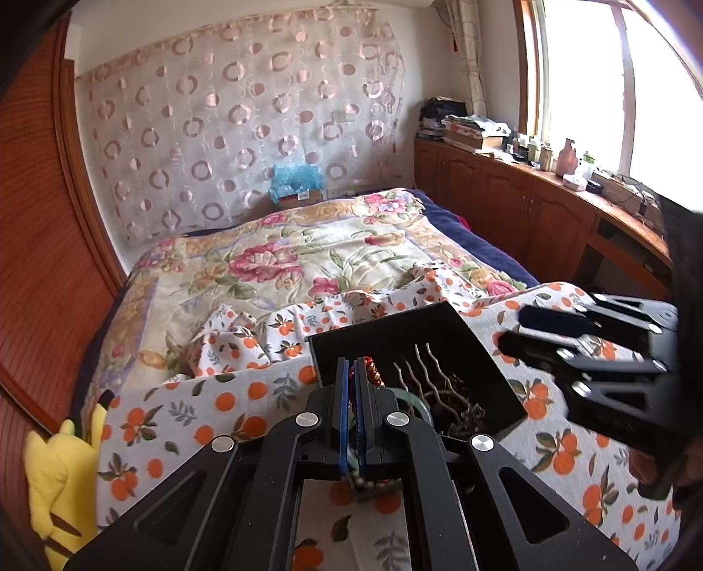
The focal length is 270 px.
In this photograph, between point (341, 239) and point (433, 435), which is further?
point (341, 239)

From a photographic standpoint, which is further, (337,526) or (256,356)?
(256,356)

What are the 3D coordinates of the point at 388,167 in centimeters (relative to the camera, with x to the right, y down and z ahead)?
(28.8, -103.2, 192.9)

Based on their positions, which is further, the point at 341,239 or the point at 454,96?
the point at 454,96

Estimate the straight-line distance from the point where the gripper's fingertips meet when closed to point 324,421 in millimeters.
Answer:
49

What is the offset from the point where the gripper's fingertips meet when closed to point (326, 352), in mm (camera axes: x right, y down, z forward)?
(-20, 10, 89)

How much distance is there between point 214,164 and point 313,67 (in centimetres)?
94.9

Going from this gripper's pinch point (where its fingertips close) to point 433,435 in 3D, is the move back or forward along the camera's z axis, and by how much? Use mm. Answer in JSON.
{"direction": "back", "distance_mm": 60}

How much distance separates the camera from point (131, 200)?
53.40 inches

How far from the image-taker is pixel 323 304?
2.390ft

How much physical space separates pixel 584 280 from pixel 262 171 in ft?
7.025

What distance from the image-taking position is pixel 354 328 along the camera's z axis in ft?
0.715

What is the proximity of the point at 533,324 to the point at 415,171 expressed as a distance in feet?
7.206

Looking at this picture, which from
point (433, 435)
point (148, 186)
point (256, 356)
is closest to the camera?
point (433, 435)

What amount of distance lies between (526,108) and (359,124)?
120.6 centimetres

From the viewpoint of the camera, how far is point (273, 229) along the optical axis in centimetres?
113.9

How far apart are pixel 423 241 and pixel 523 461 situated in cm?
92.7

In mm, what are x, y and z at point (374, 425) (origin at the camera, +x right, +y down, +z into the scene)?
(7, 41, 80)

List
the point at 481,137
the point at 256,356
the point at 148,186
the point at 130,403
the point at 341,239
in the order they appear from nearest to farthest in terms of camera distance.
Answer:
the point at 130,403 < the point at 256,356 < the point at 341,239 < the point at 481,137 < the point at 148,186

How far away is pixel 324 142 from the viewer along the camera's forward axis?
169.8 cm

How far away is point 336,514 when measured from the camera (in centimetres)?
15.2

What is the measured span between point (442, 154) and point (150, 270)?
6.275 ft

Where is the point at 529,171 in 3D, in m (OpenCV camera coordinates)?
(0.948, -0.682, 1.094)

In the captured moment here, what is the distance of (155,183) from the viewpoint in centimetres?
138.2

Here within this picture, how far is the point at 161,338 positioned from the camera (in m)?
0.640

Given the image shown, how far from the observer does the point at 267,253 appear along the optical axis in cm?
100.1

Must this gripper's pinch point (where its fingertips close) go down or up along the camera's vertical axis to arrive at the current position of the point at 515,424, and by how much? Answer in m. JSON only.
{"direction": "down", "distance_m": 0.049}
